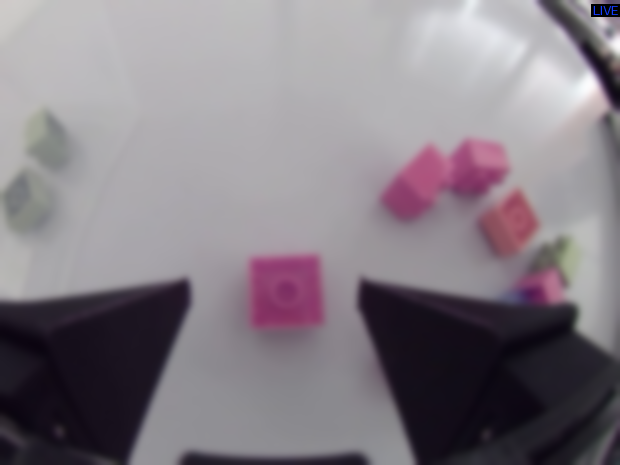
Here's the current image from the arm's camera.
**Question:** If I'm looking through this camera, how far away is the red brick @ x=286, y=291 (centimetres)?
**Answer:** 12.6 cm

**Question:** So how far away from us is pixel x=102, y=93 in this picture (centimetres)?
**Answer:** 16.6 cm

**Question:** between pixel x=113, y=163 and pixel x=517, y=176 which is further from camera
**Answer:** Pixel x=517, y=176

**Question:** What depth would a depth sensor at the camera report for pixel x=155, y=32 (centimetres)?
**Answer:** 18.8 cm

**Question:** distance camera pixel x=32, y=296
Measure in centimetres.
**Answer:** 12.1 cm

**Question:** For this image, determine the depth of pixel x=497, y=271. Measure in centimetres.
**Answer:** 15.9 cm

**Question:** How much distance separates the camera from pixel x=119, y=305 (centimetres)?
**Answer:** 5.9 cm

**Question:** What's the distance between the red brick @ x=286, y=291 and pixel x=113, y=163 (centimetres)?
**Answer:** 13.5 cm

